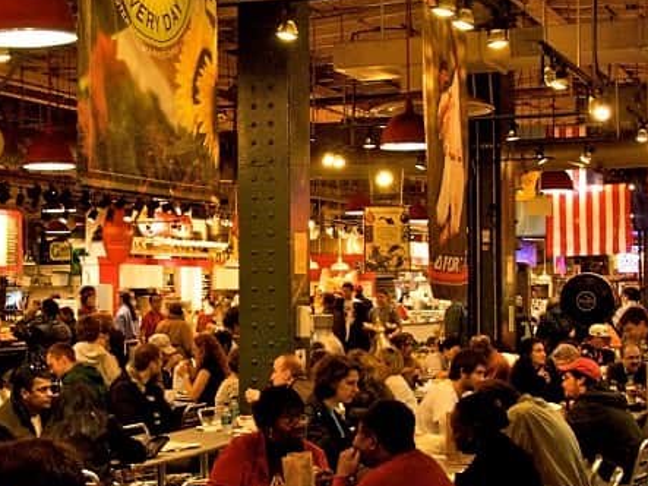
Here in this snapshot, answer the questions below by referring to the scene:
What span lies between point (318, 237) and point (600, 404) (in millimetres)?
18917

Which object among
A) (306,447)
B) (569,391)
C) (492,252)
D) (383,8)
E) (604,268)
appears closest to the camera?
(306,447)

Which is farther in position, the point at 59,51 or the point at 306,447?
the point at 59,51

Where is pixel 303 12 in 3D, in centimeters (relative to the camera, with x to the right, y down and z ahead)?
(-15, -164, 940)

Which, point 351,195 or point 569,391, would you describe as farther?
point 351,195

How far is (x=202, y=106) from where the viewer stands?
20.8 ft

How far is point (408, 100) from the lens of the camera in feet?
50.7

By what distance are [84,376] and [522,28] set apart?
29.1 ft

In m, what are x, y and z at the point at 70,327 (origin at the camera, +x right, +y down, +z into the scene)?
(-3.34, 1.11, 17.05)

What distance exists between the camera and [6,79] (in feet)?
47.1

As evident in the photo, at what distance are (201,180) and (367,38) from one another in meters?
9.53

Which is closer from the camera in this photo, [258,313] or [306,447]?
[306,447]

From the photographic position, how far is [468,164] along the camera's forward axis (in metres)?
16.5

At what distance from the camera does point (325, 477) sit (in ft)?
22.3

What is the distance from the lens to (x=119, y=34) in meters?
5.42

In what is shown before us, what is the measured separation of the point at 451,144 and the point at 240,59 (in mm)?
1631

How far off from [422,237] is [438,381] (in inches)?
792

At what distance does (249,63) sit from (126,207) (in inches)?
450

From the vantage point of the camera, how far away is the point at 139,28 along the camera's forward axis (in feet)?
18.4

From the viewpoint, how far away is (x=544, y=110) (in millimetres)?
21973

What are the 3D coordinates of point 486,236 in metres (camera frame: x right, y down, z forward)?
(2.05, -0.08, 16.81)

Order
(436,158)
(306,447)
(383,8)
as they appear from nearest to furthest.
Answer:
(306,447) < (436,158) < (383,8)

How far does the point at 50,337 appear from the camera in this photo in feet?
53.6
